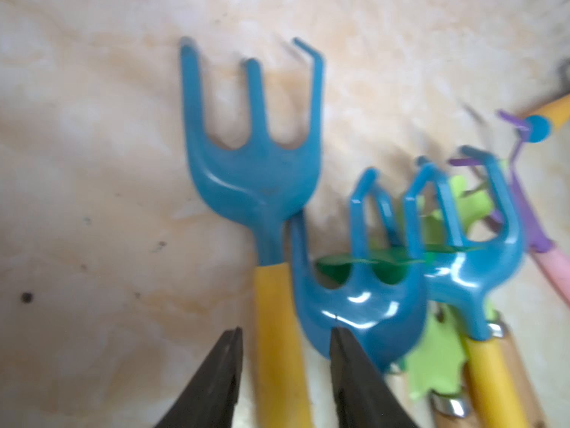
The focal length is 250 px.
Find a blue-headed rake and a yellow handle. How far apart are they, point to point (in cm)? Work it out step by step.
Blue-headed rake: at (256, 178), depth ≈ 12.4 cm
Yellow handle: at (272, 296), depth ≈ 11.8 cm
Difference in the image plane ≈ 5.2 cm
Depth difference = 12.4 - 11.8 = 0.6 cm
Distance = sqrt(difference in the image plane^2 + depth difference^2) = sqrt(5.2^2 + 0.6^2) = 5.2 cm
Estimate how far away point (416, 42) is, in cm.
21.6
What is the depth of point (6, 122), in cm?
10.6
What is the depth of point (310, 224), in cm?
15.1
